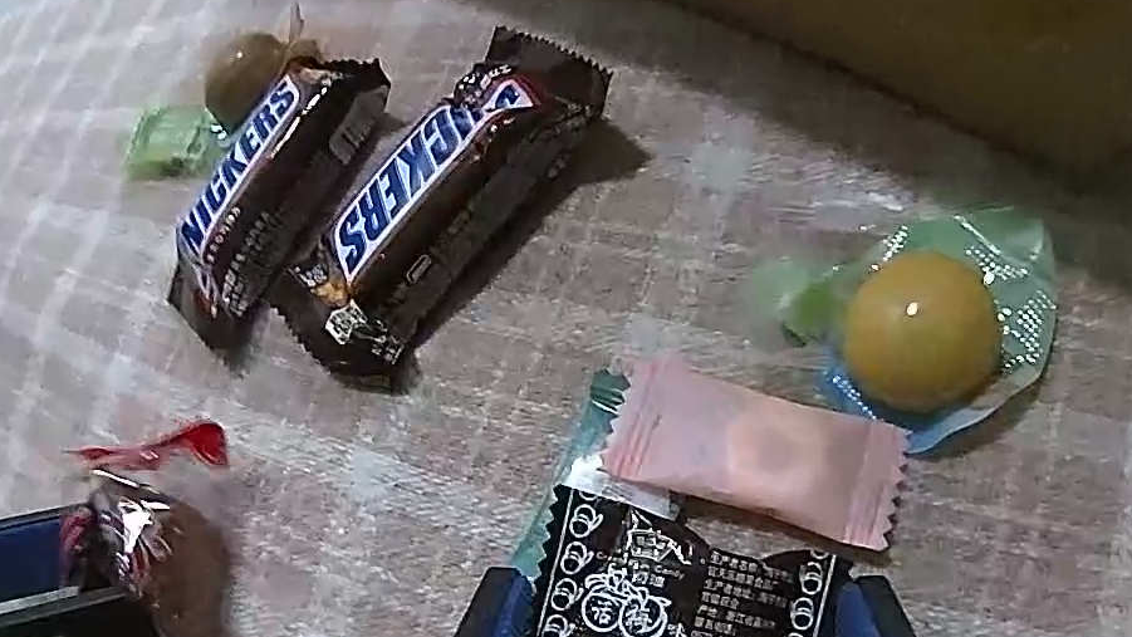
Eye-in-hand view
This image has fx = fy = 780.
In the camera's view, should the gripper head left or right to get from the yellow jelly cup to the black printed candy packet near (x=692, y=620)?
Left.
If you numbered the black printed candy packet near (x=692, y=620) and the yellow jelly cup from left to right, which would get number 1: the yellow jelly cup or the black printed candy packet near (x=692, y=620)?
The black printed candy packet.
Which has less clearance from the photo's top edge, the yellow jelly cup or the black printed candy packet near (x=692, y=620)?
The yellow jelly cup.
